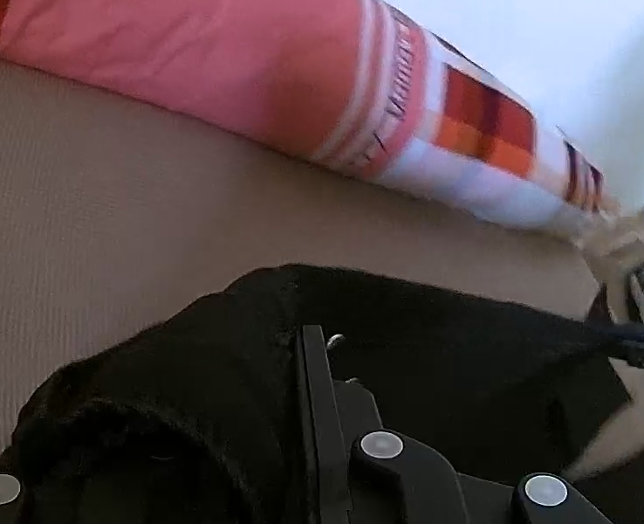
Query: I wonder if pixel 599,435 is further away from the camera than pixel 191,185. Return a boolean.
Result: true
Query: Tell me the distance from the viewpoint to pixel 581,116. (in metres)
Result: Roughly 0.734 meters.
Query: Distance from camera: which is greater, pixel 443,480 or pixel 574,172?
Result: I think pixel 574,172.
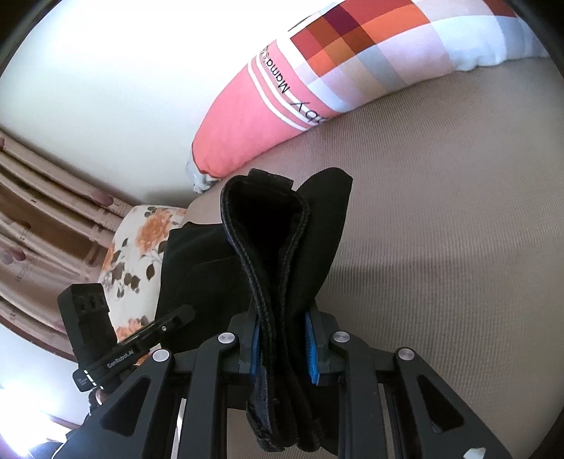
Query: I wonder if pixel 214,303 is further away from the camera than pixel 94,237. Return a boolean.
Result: false
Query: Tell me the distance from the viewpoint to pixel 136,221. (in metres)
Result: Roughly 0.745 meters.
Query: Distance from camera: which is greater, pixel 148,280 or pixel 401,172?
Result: I think pixel 148,280.
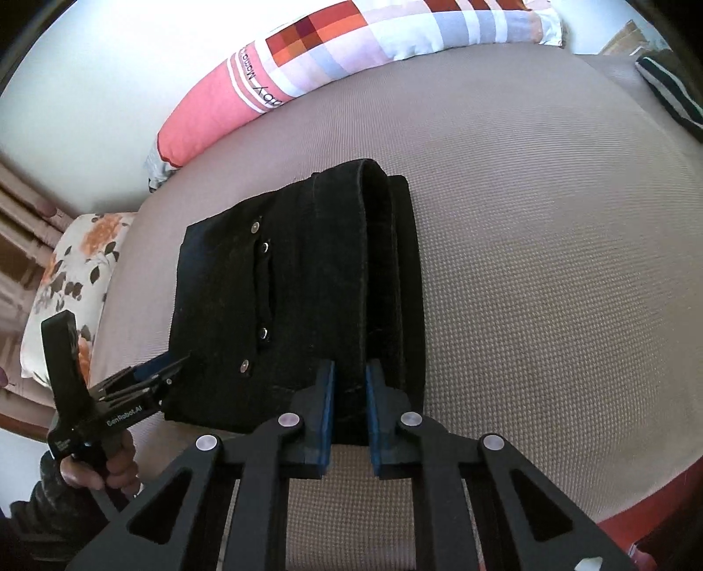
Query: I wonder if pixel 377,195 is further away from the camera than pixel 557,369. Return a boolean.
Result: true
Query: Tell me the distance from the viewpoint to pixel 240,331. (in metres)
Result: Roughly 0.193 meters.
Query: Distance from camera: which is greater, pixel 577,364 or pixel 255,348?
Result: I think pixel 255,348.
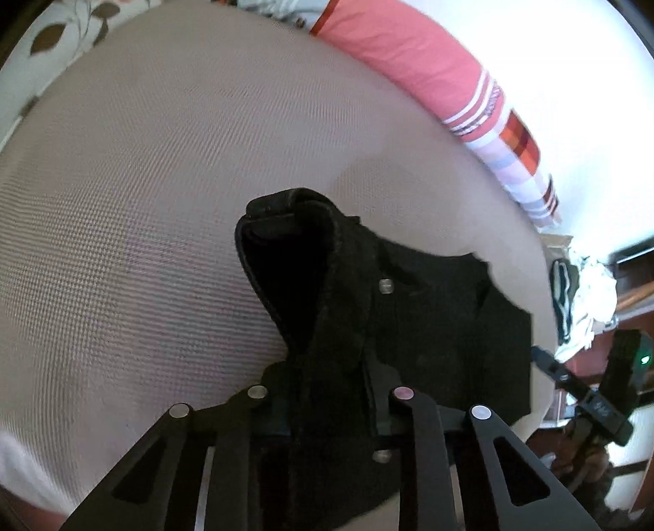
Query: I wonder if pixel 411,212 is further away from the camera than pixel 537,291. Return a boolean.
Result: false
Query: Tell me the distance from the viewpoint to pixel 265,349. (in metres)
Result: Roughly 0.143 meters.
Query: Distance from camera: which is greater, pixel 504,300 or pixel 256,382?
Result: I think pixel 504,300.
